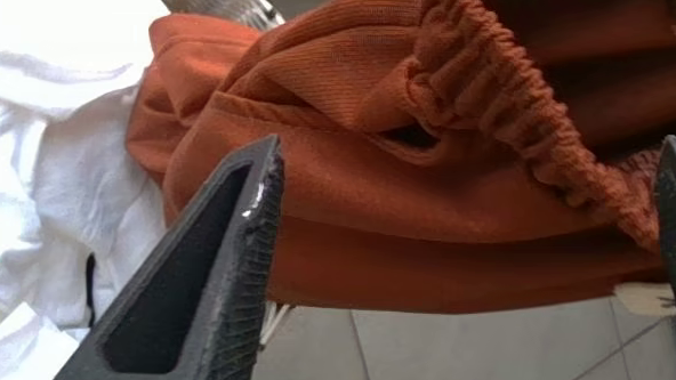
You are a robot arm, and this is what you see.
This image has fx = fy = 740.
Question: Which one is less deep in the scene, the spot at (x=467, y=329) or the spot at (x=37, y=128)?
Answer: the spot at (x=37, y=128)

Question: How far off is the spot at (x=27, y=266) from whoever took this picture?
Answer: 0.445 metres

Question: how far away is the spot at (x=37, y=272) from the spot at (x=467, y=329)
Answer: 0.831 metres

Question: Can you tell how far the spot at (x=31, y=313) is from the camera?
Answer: 0.456 metres

